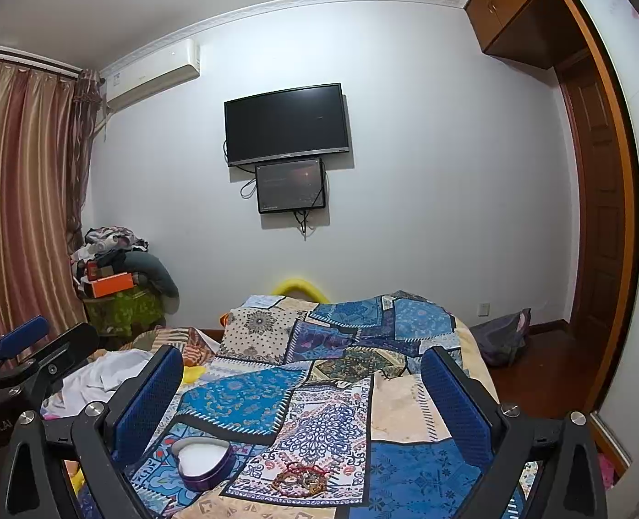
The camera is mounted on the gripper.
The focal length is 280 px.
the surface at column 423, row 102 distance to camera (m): 1.5
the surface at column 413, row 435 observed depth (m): 0.4
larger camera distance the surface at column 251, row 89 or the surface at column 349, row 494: surface at column 251, row 89
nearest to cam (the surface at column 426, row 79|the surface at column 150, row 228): surface at column 426, row 79
